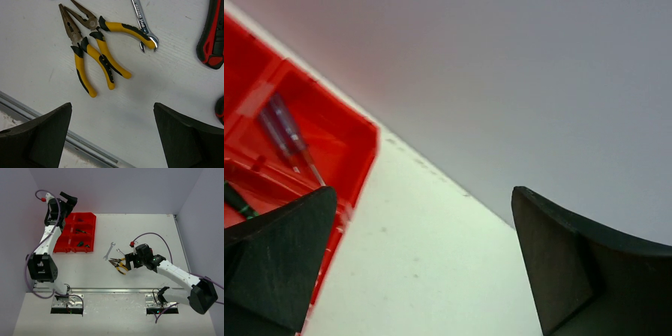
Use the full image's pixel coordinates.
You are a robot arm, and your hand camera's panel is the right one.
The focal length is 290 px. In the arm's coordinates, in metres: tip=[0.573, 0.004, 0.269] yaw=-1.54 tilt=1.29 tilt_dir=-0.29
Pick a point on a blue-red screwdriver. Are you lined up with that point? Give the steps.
Blue-red screwdriver: pixel (284, 133)
Going straight down, the gripper lands at: (251, 216)
Error right in the picture ~ 0.019 m
Error up in the picture ~ 0.101 m
Picture right, in the arm's axes = (cos(yaw), sin(yaw)) = (cos(-1.54), sin(-1.54)) = (0.031, -1.000)
Picture up, in the arm's axes = (-sin(yaw), cos(yaw)) = (1.000, 0.031)
Move = error right * picture right + error up * picture up = 0.019 * (0.031, -1.000) + 0.101 * (1.000, 0.031) = (0.102, -0.016) m
Target = tip + move = (0.573, 0.004) + (0.102, -0.016) = (0.675, -0.012) m
Length of the move = sqrt(0.102**2 + (-0.016)**2) = 0.103 m
Lined up (within 0.02 m)? 0.103 >= 0.02, so no
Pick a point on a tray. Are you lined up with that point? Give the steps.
Tray: pixel (354, 136)
Going straight down, the gripper lands at: (251, 216)
Error right in the picture ~ 0.103 m
Error up in the picture ~ 0.113 m
Picture right, in the arm's axes = (cos(yaw), sin(yaw)) = (cos(-1.54), sin(-1.54)) = (0.031, -1.000)
Picture up, in the arm's axes = (-sin(yaw), cos(yaw)) = (1.000, 0.031)
Move = error right * picture right + error up * picture up = 0.103 * (0.031, -1.000) + 0.113 * (1.000, 0.031) = (0.116, -0.099) m
Target = tip + move = (0.573, 0.004) + (0.116, -0.099) = (0.689, -0.095) m
Length of the move = sqrt(0.116**2 + (-0.099)**2) = 0.153 m
Lined up (within 0.02 m)? 0.153 >= 0.02, so no
